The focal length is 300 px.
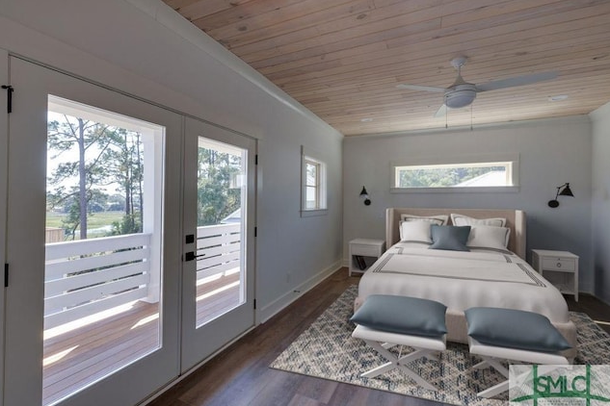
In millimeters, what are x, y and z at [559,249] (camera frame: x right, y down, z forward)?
(3718, 684, 4305)

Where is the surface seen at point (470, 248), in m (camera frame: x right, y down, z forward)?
(2.21, 0.61, 3.92)

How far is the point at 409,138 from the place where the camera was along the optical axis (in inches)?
204

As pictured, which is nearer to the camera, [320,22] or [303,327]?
[320,22]

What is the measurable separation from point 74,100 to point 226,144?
1153mm

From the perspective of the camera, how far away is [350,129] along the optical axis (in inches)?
200

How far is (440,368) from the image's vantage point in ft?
7.23

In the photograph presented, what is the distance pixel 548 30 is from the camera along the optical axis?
2.13 m

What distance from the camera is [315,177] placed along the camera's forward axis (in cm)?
473

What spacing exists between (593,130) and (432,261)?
10.7 ft

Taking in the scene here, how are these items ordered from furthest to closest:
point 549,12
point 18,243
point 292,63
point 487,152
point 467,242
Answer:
point 487,152 > point 467,242 > point 292,63 > point 549,12 > point 18,243

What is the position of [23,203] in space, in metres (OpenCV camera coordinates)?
(-1.23, 0.00, 1.29)

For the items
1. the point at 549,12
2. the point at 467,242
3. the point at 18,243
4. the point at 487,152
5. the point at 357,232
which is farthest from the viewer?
the point at 357,232

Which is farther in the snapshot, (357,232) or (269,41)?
(357,232)

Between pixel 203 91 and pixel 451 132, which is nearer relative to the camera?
pixel 203 91

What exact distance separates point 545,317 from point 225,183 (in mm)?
2599

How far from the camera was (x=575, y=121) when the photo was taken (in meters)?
4.23

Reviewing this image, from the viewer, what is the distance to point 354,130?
203 inches

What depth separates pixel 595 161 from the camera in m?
4.07

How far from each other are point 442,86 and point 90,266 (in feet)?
11.3

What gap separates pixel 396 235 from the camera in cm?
489

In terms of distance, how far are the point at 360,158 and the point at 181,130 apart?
3.95m

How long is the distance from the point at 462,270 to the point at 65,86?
3266mm
